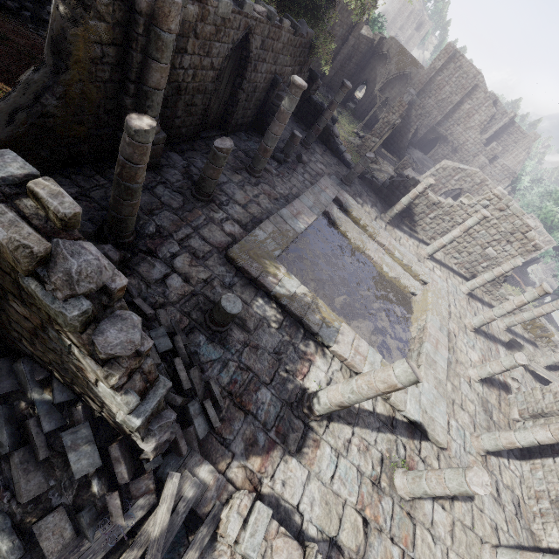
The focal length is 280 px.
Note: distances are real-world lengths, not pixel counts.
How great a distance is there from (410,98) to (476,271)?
24471 millimetres

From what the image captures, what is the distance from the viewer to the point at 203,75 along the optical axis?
9328mm

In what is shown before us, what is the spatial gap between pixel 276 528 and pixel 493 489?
9.26 meters

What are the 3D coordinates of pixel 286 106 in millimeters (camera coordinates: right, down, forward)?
(240, -6321, 10242)

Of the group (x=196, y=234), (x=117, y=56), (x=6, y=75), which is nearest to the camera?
(x=117, y=56)

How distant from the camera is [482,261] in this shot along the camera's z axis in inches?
752

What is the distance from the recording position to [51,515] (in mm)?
4016

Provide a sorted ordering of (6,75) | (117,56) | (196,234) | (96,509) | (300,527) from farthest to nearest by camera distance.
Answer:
1. (6,75)
2. (196,234)
3. (117,56)
4. (300,527)
5. (96,509)

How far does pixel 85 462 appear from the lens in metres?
4.29

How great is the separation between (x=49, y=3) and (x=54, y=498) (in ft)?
68.2

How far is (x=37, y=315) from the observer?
10.4ft

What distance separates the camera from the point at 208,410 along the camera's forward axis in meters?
5.99

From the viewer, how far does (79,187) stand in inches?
297

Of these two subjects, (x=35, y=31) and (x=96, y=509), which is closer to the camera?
(x=96, y=509)

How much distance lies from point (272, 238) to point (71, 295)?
792cm

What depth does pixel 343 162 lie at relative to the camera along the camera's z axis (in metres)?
19.6

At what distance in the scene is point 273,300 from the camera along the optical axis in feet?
29.2

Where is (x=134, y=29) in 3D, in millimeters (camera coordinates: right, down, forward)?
(-3188, -5519, 6164)

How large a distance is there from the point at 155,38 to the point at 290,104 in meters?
5.02

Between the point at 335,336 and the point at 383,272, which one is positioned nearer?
the point at 335,336

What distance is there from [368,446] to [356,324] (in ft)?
14.2

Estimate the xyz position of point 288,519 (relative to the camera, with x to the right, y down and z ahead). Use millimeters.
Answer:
(193, 5036, 5871)

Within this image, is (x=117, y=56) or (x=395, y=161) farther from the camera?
(x=395, y=161)
